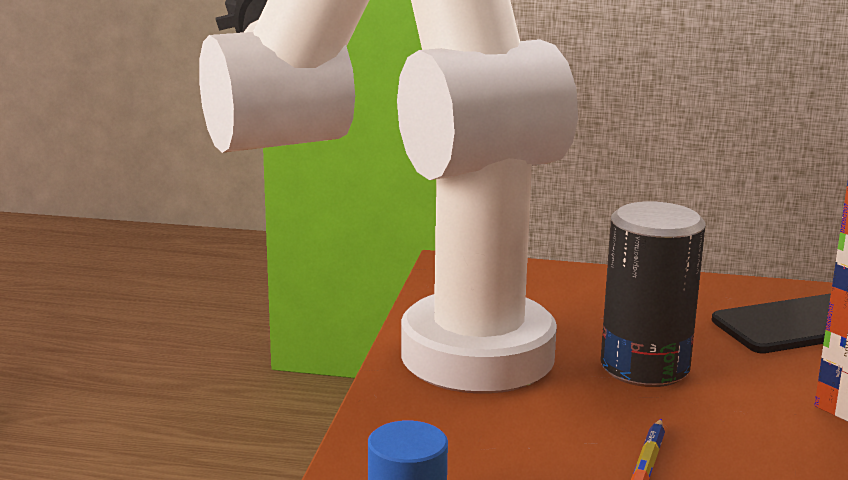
Out of point [528, 86] and point [313, 250], which one is the farther away?
Point [313, 250].
Quick one: depth of the can seen at [651, 293]? Use cm.
81.9 centimetres.
Tell me how far into the scene point [822, 298] sits, measured from the camera. Use cm.
98.3 centimetres.
